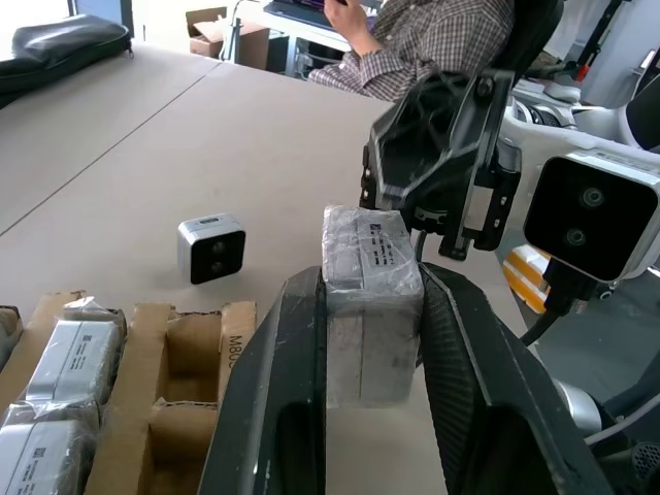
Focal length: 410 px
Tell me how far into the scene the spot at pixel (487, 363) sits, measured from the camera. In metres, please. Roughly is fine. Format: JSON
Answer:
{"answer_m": 0.06}
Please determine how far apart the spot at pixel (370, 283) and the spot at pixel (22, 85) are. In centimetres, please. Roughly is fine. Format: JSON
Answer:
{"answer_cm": 48}
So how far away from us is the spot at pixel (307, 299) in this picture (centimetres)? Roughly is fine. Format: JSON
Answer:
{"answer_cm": 8}
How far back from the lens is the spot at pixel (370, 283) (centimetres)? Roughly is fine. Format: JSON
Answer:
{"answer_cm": 9}
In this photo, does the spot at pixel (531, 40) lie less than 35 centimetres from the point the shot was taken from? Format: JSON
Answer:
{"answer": false}
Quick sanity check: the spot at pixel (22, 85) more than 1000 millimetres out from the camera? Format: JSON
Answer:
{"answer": false}
